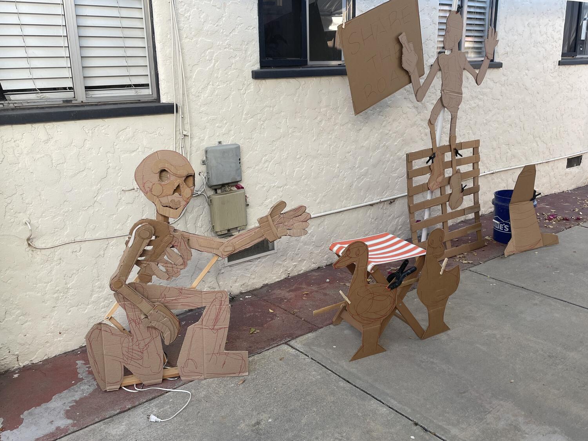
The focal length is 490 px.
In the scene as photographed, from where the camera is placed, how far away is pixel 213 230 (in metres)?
4.25

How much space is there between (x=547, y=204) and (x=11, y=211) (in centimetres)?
683

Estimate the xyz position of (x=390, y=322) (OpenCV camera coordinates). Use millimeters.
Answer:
(789, 832, 4035)

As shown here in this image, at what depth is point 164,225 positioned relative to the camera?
319cm

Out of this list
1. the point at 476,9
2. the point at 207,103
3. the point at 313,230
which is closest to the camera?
the point at 207,103

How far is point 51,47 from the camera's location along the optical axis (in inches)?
132

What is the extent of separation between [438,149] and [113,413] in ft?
12.5

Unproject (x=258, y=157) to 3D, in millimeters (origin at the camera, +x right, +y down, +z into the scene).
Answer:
(-317, -563, 4414)

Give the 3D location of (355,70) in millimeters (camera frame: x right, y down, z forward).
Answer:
(556, -1351, 4449)

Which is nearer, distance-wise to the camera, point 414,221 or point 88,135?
point 88,135

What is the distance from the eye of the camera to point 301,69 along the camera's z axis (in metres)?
4.53

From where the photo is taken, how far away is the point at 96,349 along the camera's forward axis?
3.08 meters

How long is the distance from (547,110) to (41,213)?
677 cm

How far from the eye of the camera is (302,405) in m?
3.04

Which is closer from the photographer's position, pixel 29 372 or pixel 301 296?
pixel 29 372

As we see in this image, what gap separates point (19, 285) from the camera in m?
3.40

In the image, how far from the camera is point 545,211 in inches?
271

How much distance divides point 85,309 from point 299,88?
262 centimetres

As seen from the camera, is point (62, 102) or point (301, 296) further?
point (301, 296)

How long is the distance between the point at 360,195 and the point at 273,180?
1.14 metres

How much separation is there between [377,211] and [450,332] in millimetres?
1903

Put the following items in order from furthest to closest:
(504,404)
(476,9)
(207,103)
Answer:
(476,9) → (207,103) → (504,404)

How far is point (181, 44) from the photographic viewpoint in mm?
3805
